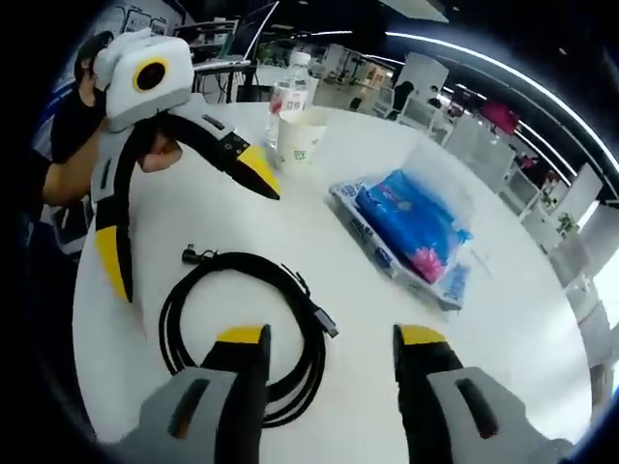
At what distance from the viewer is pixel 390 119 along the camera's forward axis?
8.932ft

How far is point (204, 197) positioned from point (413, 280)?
0.262m

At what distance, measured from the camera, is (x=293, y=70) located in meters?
0.240

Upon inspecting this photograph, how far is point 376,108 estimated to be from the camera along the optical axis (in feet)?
9.748

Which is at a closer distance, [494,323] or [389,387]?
[389,387]

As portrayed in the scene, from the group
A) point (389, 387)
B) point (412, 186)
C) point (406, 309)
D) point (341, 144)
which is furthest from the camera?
point (341, 144)

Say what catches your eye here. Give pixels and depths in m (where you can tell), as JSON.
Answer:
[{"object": "white paper cup", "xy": [298, 138], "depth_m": 0.245}, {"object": "clear plastic bottle", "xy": [290, 93]}]

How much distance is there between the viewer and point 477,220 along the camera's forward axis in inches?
15.35

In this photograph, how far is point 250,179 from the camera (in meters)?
0.155

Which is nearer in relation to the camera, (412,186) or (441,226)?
(441,226)

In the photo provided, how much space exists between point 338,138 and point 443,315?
42.6cm

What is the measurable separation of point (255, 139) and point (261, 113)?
194 millimetres

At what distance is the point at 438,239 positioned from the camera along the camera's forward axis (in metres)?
0.195

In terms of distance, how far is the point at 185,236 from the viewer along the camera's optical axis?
0.181 m

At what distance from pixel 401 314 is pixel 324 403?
114 mm

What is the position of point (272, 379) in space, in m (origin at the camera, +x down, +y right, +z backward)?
(0.106, -0.040, -0.121)

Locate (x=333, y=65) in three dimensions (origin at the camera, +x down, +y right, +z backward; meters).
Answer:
(-4.298, 0.152, -3.865)

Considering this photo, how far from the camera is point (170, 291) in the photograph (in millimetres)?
139
